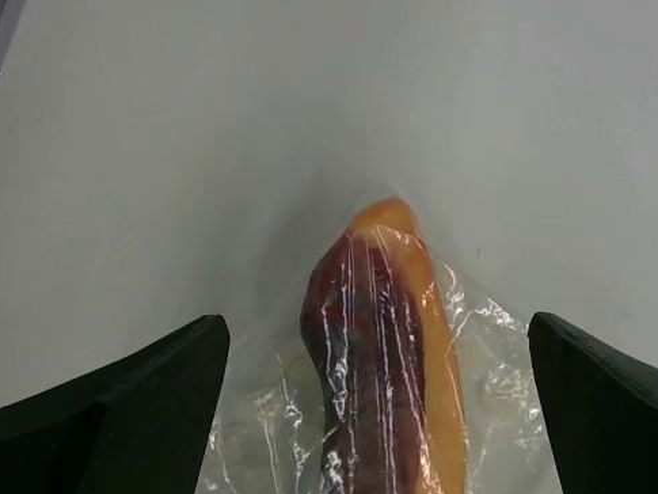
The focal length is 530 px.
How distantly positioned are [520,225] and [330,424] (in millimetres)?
204

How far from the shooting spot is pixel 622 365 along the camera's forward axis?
0.105m

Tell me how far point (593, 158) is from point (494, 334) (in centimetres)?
16.3

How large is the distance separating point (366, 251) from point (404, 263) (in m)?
0.023

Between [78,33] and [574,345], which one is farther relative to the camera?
[78,33]

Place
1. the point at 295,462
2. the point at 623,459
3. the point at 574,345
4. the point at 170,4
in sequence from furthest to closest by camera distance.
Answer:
the point at 170,4, the point at 295,462, the point at 574,345, the point at 623,459

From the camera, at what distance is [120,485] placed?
3.61 inches

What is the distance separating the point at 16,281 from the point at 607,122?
1.449 ft

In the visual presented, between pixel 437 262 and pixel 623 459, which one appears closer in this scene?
pixel 623 459

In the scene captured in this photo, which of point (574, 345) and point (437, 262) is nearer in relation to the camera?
point (574, 345)

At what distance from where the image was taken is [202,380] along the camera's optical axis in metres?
0.131

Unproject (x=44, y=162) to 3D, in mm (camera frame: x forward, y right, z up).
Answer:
(369, -189, 56)

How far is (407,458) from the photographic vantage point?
0.942 feet

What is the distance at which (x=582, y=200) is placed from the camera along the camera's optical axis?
39.3 cm

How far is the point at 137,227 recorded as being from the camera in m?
0.365

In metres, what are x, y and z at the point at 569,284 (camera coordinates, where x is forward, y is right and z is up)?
(0.379, 0.178, -0.028)

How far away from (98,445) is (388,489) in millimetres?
235

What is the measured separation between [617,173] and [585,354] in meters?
0.345

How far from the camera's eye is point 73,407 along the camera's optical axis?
0.084 meters

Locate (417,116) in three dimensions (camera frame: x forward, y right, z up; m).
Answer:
(0.395, 0.066, 0.098)

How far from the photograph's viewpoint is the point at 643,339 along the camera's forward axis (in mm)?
376

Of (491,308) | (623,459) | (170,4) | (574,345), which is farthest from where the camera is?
(170,4)

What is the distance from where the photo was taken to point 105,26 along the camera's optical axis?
390 millimetres
